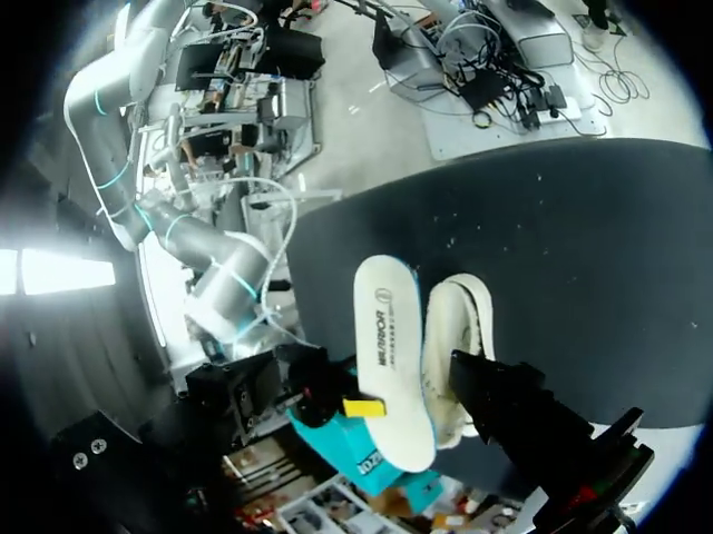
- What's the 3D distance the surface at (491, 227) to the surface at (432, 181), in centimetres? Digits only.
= 10.4
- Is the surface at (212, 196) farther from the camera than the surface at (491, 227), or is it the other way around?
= surface at (212, 196)
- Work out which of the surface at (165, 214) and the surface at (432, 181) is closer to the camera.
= surface at (432, 181)
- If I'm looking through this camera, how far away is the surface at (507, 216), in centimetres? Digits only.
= 23.5
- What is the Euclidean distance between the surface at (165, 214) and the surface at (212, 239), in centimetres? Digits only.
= 19.1
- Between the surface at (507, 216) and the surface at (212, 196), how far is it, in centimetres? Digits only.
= 506.2
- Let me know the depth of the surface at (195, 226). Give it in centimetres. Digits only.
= 36.8
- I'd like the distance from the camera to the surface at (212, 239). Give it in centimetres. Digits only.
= 35.5
